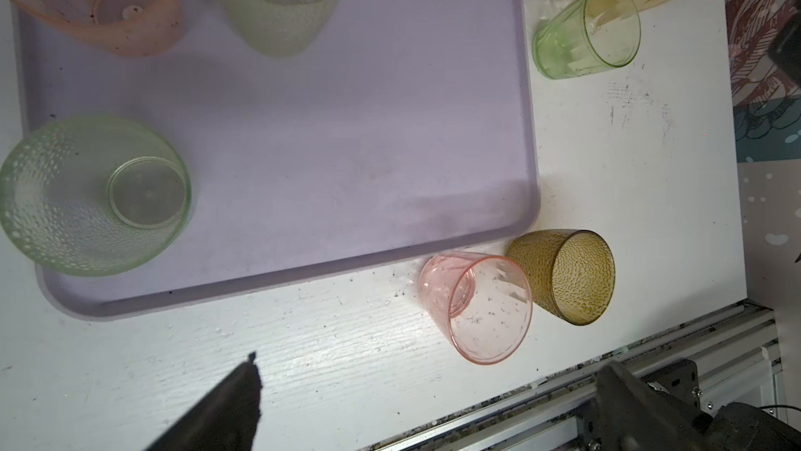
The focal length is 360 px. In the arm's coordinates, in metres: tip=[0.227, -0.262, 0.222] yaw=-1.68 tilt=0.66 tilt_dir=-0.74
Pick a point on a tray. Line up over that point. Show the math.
Tray: at (360, 142)
Spot straight below the gripper: (312, 260)
Gap right in the picture ≈ 0.037 m
Gap up in the picture ≈ 0.090 m
Picture right, in the arm's axes = (cos(yaw), sin(yaw)) = (cos(-1.68), sin(-1.68)) = (-0.109, -0.994)
Picture up, in the arm's axes = (-sin(yaw), cos(yaw)) = (0.994, -0.109)
Move = gap right × picture right + gap up × picture up = 0.037 × (-0.109, -0.994) + 0.090 × (0.994, -0.109) = (0.085, -0.047) m
Target = tip + move = (0.227, -0.262) + (0.085, -0.047) = (0.312, -0.309) m
Length of the move = √(0.085² + (-0.047)²) = 0.097 m
Lined up to begin with (within 0.02 m)? 0.097 ≥ 0.02, so no
